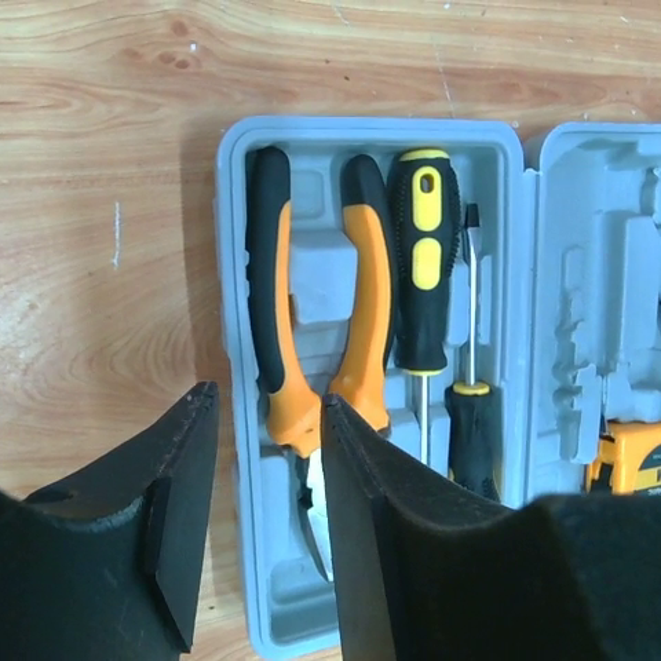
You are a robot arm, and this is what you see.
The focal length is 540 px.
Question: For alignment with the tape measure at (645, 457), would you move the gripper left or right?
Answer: Right.

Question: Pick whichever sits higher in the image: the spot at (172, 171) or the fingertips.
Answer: The spot at (172, 171).

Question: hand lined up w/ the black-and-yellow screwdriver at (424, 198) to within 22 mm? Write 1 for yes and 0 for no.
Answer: 0

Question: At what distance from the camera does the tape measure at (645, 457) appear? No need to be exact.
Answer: 251 mm.

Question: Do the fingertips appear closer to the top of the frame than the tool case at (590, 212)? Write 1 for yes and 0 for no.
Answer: 0.

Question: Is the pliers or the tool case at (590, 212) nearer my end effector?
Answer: The pliers.

